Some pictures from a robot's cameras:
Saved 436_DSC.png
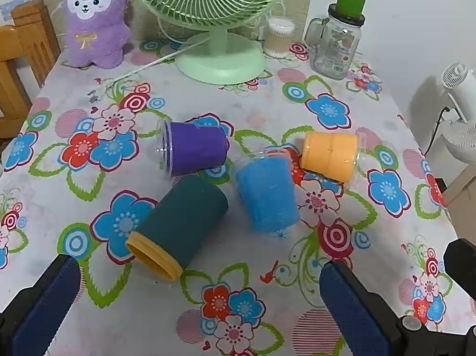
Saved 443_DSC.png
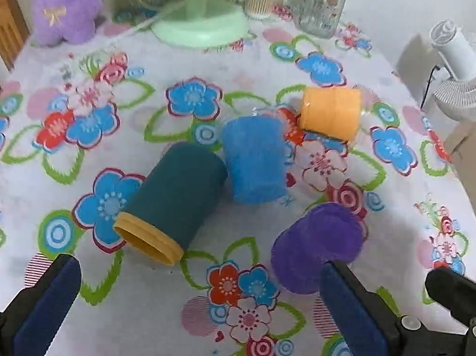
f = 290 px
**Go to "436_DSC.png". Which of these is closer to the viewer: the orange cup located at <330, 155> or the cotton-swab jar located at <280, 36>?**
the orange cup

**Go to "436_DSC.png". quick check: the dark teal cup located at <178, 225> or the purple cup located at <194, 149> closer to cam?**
the dark teal cup

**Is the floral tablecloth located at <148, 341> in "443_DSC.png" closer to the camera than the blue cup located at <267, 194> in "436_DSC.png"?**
yes

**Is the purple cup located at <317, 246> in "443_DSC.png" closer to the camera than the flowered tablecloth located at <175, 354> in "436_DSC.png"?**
yes

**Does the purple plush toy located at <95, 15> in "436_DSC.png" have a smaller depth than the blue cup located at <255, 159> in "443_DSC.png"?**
no

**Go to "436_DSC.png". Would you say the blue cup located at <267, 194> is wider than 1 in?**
yes

